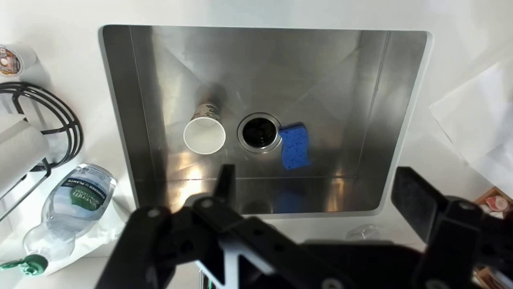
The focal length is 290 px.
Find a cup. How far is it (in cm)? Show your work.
Position in the image: (203, 131)
Endpoints: (183, 136), (221, 124)
Size in the image = sqrt((221 - 183)**2 + (136 - 124)**2) = 40 px
True size ~ 8.4 cm
Distance = focal length * true size / size in the image = 290 * 8.4 / 40 = 60.9 cm
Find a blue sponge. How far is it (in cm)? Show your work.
Position in the image: (294, 133)
Endpoints: (283, 148), (308, 145)
Size in the image = sqrt((308 - 283)**2 + (148 - 145)**2) = 25 px
True size ~ 6.5 cm
Distance = focal length * true size / size in the image = 290 * 6.5 / 25 = 75.4 cm
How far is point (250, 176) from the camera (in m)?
0.820
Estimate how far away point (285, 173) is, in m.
0.823
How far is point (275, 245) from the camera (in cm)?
8.6
